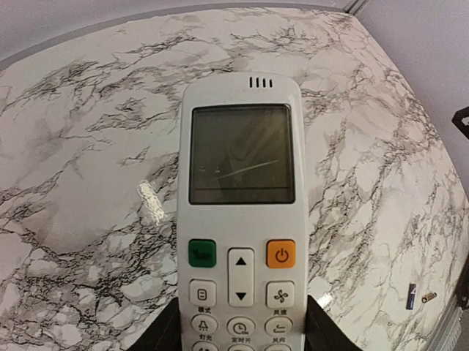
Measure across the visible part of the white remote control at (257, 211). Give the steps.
Physical span ≈ 4.4 cm
Edges: (177, 211), (307, 211)
Span in the image = 307 − 177 = 130 px
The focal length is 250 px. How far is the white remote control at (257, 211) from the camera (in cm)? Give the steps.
Depth = focal length × physical span / span in the image = 250 × 4.4 / 130 = 8.5 cm
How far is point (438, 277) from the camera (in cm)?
34.3
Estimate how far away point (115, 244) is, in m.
0.205
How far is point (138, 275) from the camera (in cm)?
20.4
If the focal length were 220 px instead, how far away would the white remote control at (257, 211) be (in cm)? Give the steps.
Depth = focal length × physical span / span in the image = 220 × 4.4 / 130 = 7.4 cm
